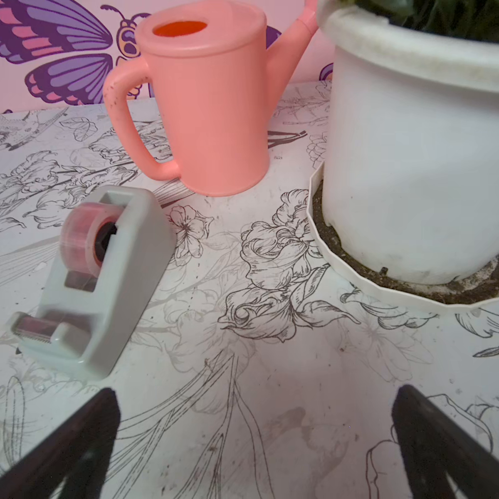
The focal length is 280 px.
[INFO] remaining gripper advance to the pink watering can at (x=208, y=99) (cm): 16.4
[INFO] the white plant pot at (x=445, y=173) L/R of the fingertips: right
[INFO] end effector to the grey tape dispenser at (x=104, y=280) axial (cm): 8.2
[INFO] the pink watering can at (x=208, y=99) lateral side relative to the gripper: left
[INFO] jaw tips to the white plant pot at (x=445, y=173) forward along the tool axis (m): 0.065
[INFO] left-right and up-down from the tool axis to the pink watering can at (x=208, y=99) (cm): 3.6 to the left; 8.5 up
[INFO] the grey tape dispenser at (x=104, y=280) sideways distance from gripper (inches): 3.7 to the left
